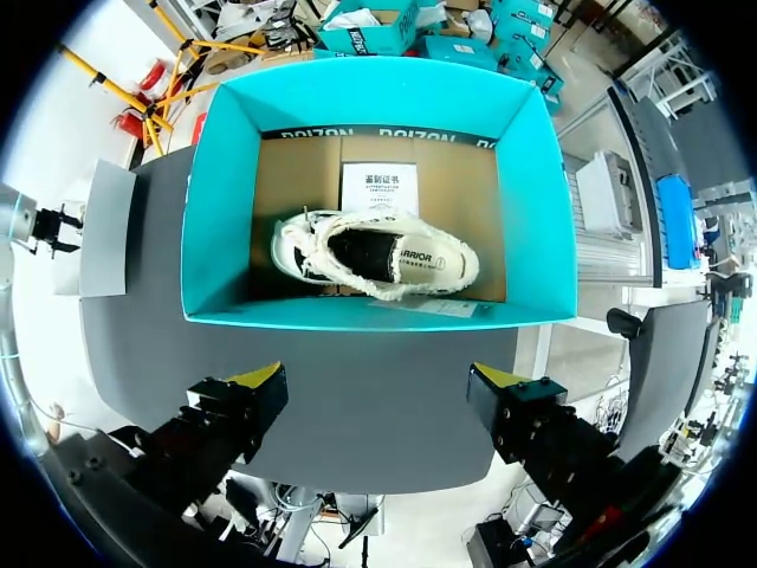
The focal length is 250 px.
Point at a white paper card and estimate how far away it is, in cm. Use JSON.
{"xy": [371, 184], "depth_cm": 34.5}
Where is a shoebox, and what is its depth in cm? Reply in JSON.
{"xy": [275, 150], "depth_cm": 33.6}
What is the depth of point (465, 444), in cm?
35.6
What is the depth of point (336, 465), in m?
0.353
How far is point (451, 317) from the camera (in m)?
0.220
